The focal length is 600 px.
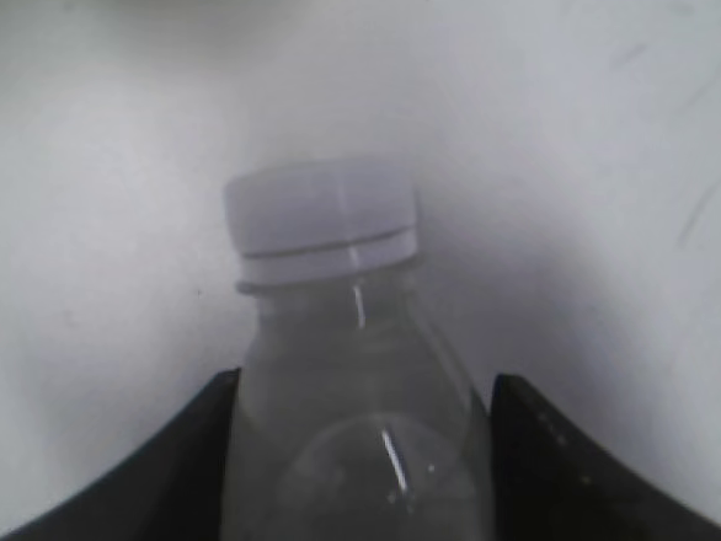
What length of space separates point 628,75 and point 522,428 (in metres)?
0.09

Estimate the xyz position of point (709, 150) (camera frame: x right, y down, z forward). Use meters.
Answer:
(0.080, -0.028, 0.140)

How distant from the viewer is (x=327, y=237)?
13.1 centimetres

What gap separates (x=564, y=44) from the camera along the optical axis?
133 millimetres

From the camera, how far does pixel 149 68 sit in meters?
0.12

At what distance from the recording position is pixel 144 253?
0.13 m

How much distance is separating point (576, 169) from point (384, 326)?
56mm

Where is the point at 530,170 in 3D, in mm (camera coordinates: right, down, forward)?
(38, -23, 136)

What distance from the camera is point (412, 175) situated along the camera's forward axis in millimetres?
133

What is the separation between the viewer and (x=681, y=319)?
145mm

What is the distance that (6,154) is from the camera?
12.3cm

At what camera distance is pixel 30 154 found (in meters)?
0.12

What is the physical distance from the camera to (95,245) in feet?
0.42

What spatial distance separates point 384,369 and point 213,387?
38 millimetres

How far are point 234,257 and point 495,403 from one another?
0.202ft

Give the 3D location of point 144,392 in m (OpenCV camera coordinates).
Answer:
(-0.047, 0.027, 0.133)

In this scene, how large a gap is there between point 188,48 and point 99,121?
24 mm

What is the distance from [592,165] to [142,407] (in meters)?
0.11
